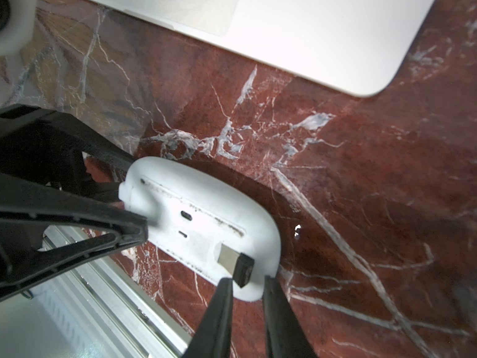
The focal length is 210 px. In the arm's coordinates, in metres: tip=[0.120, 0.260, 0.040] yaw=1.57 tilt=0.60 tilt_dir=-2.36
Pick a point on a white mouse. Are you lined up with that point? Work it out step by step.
White mouse: at (201, 215)
Spot straight below the gripper: (256, 278)
Error right in the image: about -0.031 m
Error up in the image: about 0.027 m
Image right, in the arm's axes = (cos(yaw), sin(yaw)) = (cos(1.57), sin(1.57)) = (0.001, 1.000)
Image up, in the arm's axes = (-sin(yaw), cos(yaw)) = (-1.000, 0.001)
Move = error right * image right + error up * image up = -0.031 * (0.001, 1.000) + 0.027 * (-1.000, 0.001) = (-0.027, -0.031) m
Goal = tip + move = (0.120, 0.260) + (-0.027, -0.031) = (0.093, 0.229) m
Length of the move = sqrt((-0.027)^2 + (-0.031)^2) = 0.041 m
Lined up (within 0.02 m)? 0.041 >= 0.02, so no
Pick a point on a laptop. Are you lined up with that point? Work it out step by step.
Laptop: at (337, 35)
Spot straight below the gripper: (256, 278)
Error right in the image: about 0.034 m
Error up in the image: about 0.106 m
Image right, in the arm's axes = (cos(yaw), sin(yaw)) = (cos(1.57), sin(1.57)) = (0.001, 1.000)
Image up, in the arm's axes = (-sin(yaw), cos(yaw)) = (-1.000, 0.001)
Move = error right * image right + error up * image up = 0.034 * (0.001, 1.000) + 0.106 * (-1.000, 0.001) = (-0.106, 0.034) m
Goal = tip + move = (0.120, 0.260) + (-0.106, 0.034) = (0.014, 0.294) m
Length of the move = sqrt((-0.106)^2 + 0.034^2) = 0.111 m
Lined up (within 0.02 m)? 0.111 >= 0.02, so no
